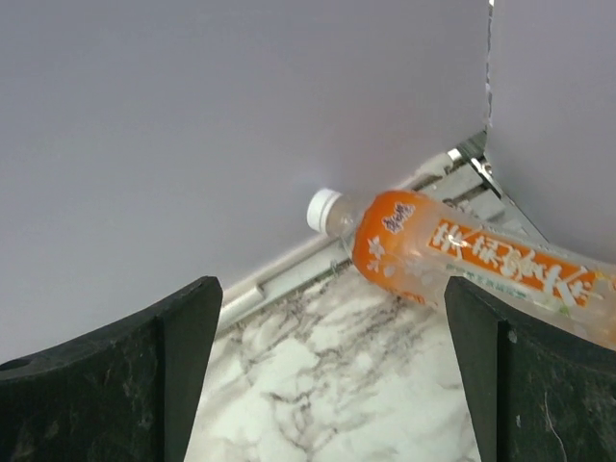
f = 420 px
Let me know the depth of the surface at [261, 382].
About 283 mm
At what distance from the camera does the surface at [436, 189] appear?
About 325 mm
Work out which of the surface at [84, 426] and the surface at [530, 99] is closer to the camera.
The surface at [84, 426]
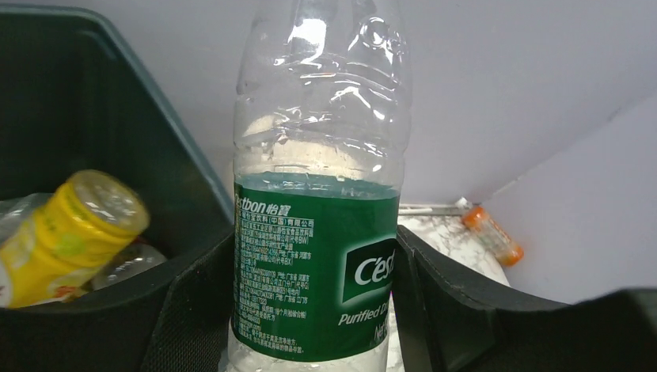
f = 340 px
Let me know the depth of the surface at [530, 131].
About 736 mm
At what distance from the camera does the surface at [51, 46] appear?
About 294 mm
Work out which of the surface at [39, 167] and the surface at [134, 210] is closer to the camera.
The surface at [134, 210]
